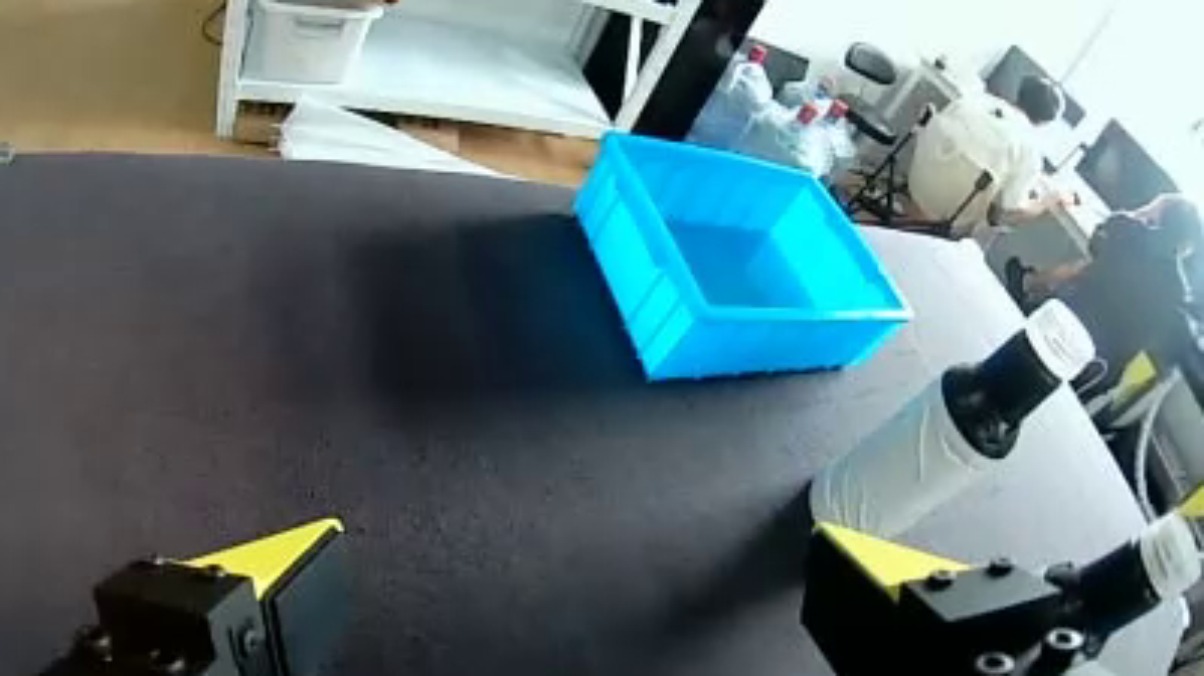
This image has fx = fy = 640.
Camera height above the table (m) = 0.28
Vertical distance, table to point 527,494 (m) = 0.00
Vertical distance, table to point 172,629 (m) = 0.20
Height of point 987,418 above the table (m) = 0.13
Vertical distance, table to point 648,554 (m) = 0.00
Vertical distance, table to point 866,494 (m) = 0.04
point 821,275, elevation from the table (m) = 0.03
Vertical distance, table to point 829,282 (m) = 0.03
